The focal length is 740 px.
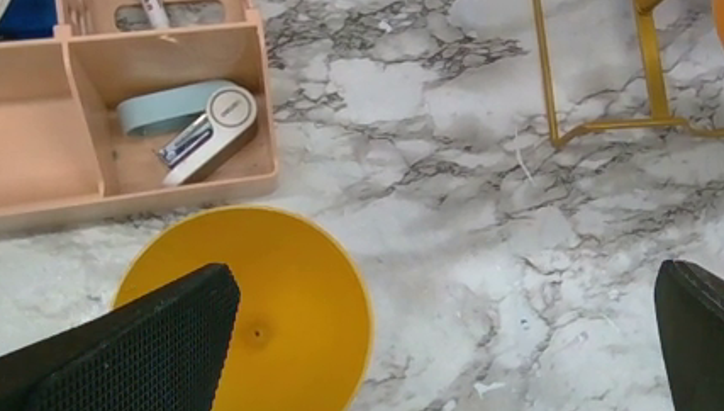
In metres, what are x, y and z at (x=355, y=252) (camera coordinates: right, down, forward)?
(-0.002, 0.026, 0.423)

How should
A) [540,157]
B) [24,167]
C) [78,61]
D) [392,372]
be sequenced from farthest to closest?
[540,157] → [392,372] → [24,167] → [78,61]

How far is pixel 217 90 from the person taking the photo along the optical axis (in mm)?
400

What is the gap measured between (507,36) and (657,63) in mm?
96

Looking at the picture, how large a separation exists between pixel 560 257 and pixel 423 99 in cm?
12.7

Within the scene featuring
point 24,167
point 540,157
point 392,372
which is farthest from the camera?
point 540,157

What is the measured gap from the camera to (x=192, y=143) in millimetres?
398

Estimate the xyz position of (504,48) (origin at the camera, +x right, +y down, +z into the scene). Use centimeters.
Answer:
(9.1, -10.0, 45.9)

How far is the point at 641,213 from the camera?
449 millimetres

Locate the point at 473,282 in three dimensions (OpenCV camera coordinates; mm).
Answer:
(67, 45, 428)

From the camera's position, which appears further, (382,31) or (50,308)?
(382,31)

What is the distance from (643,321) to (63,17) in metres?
0.352

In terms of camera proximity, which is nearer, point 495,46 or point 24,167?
point 24,167

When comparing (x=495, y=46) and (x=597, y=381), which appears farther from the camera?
(x=495, y=46)

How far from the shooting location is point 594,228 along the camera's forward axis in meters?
0.443

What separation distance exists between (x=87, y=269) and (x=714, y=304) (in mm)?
356

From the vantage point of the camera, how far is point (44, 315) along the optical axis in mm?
400

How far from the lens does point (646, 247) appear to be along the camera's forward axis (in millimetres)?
445

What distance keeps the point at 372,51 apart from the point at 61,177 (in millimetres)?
182

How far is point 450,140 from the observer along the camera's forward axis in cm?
44.3

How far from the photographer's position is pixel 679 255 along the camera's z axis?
44.6cm

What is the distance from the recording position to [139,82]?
0.391 meters

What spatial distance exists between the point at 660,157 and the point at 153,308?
1.342ft
